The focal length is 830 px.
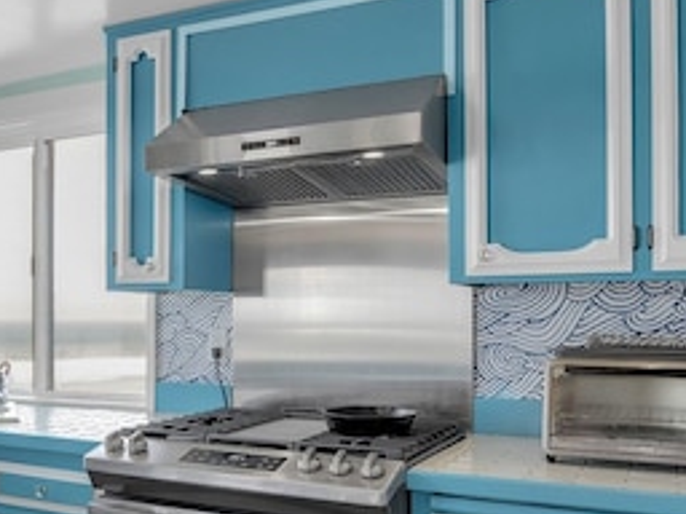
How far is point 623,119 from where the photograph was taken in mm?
2165

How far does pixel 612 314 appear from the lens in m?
2.43

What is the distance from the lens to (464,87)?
2296 millimetres

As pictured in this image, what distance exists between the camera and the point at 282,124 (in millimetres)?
2221

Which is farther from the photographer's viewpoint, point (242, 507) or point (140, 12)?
point (140, 12)

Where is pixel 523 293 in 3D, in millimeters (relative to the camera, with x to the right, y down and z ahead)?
(515, 111, 2510)

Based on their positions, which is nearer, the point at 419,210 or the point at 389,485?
the point at 389,485

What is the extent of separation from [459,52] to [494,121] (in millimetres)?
212

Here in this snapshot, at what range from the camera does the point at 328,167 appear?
7.71ft

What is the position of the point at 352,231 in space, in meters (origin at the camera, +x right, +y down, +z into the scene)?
(0.02, -0.08, 2.71)

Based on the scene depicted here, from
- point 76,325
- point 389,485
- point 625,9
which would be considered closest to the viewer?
point 389,485

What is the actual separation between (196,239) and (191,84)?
48cm

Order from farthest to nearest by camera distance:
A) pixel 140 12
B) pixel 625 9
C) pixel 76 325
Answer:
pixel 76 325
pixel 140 12
pixel 625 9

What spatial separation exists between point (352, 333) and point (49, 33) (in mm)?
1429

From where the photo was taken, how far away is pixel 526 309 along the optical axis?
251cm

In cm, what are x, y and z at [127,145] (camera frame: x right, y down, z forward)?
(-70, -36, 266)

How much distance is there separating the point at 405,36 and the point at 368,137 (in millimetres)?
420

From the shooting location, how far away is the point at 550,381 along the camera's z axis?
2.06 meters

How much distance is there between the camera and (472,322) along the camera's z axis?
254 cm

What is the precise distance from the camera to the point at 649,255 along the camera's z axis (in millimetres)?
2134

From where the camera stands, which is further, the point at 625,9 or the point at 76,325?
the point at 76,325

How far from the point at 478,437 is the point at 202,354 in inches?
40.2

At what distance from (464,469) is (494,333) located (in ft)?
2.30
